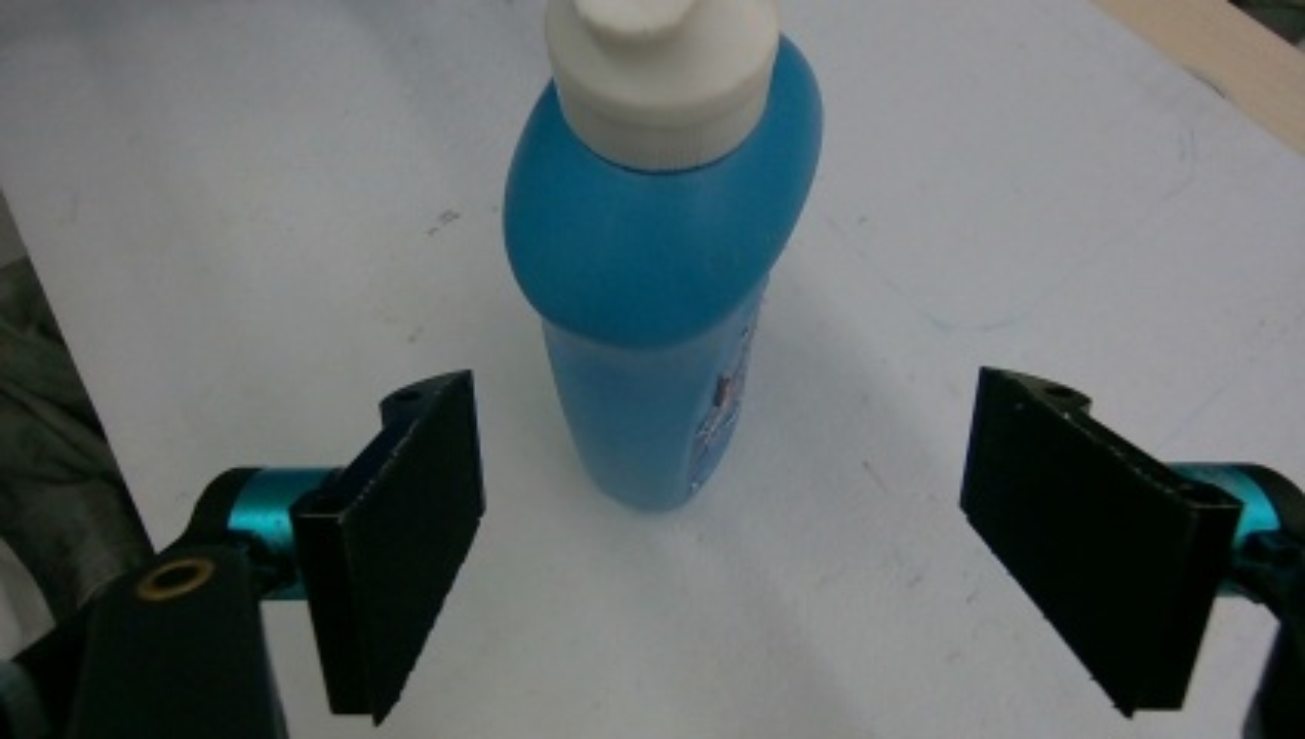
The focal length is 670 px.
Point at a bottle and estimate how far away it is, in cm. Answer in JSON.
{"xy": [669, 149], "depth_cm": 9.5}
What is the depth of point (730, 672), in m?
0.233
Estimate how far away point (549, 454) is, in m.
0.262
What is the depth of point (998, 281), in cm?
29.0
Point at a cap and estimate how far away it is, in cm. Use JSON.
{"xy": [663, 63], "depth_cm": 8.3}
